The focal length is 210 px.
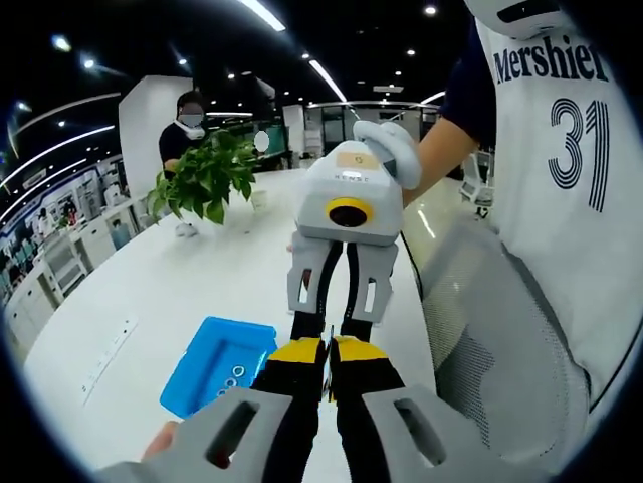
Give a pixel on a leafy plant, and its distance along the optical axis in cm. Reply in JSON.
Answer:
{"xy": [206, 178], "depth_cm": 48.7}

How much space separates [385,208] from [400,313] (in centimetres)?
27.5

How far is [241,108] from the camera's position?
168.71 inches

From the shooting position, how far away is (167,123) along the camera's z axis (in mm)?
2248

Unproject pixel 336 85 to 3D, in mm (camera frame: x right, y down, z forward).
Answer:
(281, -4063, 4363)

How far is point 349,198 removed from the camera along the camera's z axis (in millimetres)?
117

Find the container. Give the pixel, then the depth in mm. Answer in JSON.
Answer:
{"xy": [221, 363], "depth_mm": 257}

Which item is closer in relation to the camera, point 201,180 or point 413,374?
point 413,374

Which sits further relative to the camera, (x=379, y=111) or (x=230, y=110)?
(x=379, y=111)

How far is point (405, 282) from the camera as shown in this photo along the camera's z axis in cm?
40.7

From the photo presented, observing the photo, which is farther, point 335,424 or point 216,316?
point 216,316

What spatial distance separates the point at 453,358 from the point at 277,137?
1883 mm

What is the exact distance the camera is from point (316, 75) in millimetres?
3787

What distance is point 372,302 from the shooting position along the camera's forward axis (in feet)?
0.494

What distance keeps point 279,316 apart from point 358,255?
0.248m

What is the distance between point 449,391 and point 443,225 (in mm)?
2530

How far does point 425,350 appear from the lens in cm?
26.1

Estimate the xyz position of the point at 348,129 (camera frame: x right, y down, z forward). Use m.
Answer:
(0.678, -3.343, 5.601)

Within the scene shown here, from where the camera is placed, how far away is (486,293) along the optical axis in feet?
0.791
